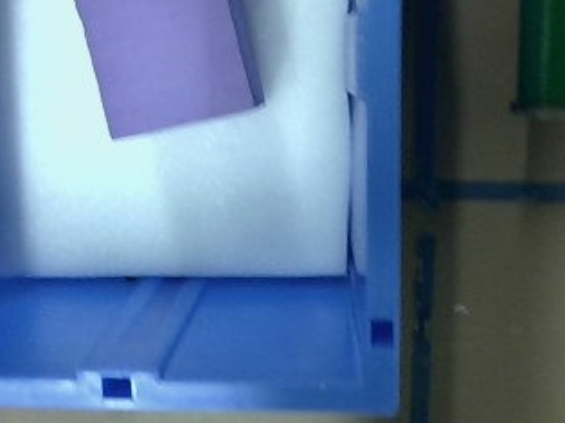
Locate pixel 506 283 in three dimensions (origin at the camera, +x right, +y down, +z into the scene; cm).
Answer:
(11.6, 3.7, 42.7)

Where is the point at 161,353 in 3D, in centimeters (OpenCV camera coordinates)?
(-4.6, 5.4, 31.9)

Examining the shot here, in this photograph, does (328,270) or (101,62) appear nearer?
(101,62)

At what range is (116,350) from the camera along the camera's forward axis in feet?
1.06

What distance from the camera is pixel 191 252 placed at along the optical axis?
39.9 cm

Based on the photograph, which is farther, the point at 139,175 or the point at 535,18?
the point at 139,175

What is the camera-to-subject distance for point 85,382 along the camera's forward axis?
29.9 centimetres

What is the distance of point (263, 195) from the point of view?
1.290 ft

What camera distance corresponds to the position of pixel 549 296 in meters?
0.43

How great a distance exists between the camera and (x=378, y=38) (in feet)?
0.90

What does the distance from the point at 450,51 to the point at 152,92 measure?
15.9 centimetres

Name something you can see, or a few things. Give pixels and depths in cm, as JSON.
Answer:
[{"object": "purple block", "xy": [168, 45], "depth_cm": 32.7}]

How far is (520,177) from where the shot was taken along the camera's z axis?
0.42 metres

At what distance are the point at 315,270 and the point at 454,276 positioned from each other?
0.08 meters

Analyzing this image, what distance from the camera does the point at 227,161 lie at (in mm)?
391

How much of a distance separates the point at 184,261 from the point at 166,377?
105 millimetres

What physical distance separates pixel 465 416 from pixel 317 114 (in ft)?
0.60
